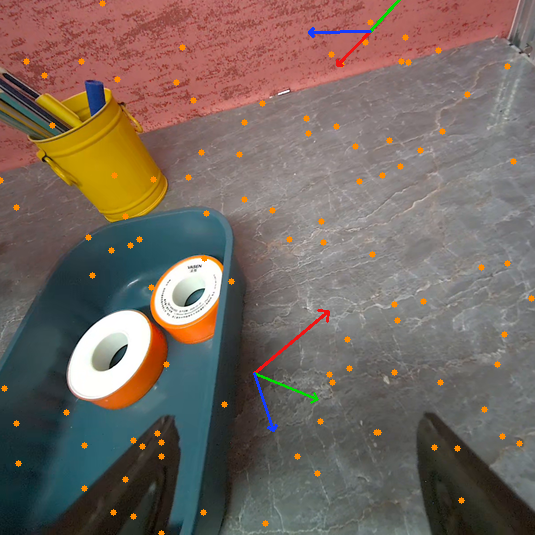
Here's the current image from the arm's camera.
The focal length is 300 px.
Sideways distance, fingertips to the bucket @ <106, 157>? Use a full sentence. The off-center distance of the bucket @ <106, 157> from the gripper centerline is 20.5 cm left.
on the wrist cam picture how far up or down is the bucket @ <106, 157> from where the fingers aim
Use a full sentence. The up/down move of the end effector in its own frame that lines it up with the bucket @ <106, 157> is 3.7 cm up.
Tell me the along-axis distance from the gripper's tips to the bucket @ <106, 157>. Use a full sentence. Ignoring sideways offset, the bucket @ <106, 157> is ahead of the fingertips along the approach axis by 27.5 cm.
